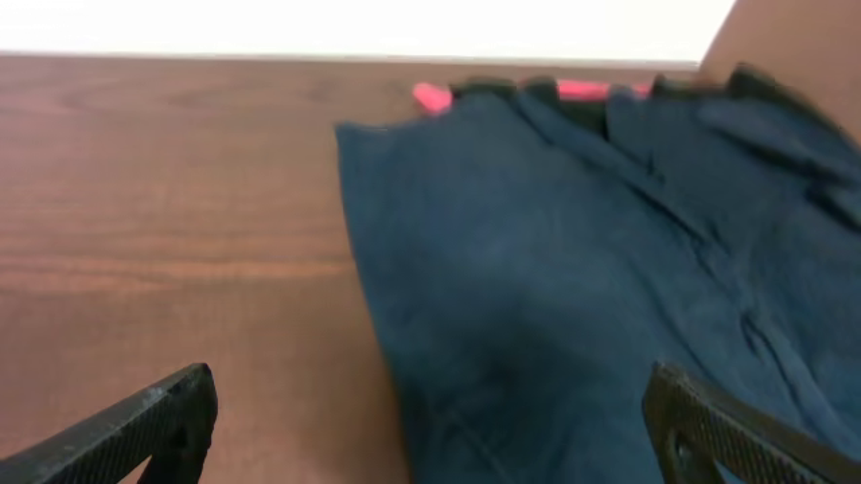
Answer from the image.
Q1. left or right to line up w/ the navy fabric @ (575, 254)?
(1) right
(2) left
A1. (1) right

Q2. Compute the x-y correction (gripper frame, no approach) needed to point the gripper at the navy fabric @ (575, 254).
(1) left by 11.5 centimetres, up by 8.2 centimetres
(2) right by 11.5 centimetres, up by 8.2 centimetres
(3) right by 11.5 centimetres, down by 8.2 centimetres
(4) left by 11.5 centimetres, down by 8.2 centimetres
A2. (3) right by 11.5 centimetres, down by 8.2 centimetres

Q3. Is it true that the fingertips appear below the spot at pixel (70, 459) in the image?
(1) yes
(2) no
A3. (2) no

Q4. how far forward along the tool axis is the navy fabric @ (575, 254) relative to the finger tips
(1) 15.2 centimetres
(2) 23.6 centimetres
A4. (2) 23.6 centimetres

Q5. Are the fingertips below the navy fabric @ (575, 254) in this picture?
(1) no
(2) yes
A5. (2) yes

